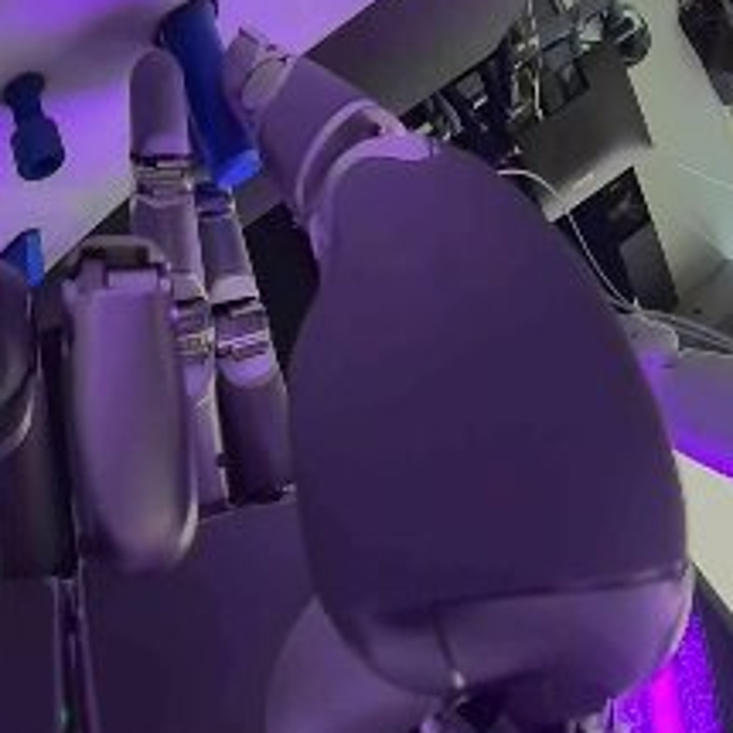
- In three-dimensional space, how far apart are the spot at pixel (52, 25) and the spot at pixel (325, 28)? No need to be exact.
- Approx. 0.14 meters.
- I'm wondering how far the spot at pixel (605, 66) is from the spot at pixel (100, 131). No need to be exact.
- Approx. 1.60 meters.
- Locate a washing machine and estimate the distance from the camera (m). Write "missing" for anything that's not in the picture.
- missing
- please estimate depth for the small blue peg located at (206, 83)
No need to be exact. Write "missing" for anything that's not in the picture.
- Approx. 0.10 meters.
